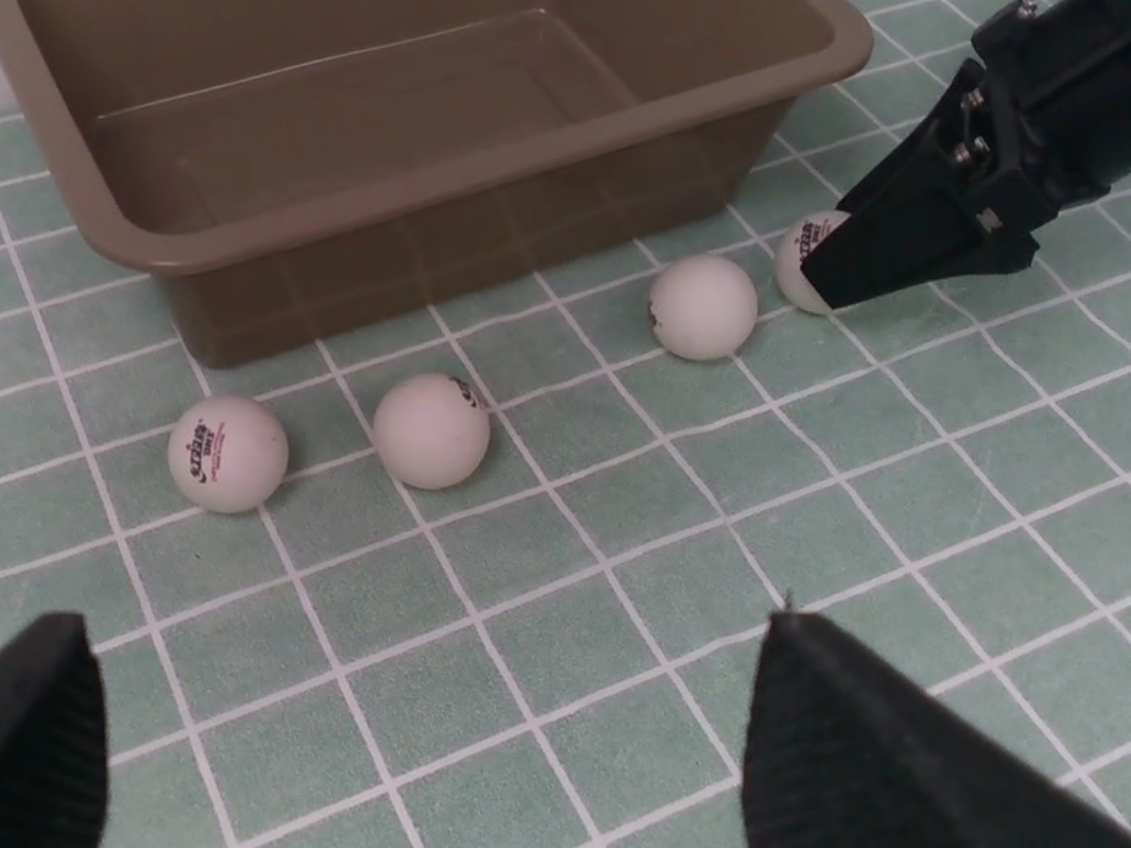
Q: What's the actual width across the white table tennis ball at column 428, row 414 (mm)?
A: about 39 millimeters
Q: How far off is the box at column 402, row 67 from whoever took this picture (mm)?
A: about 620 millimeters
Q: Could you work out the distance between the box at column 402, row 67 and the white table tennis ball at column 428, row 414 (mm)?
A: about 248 millimeters
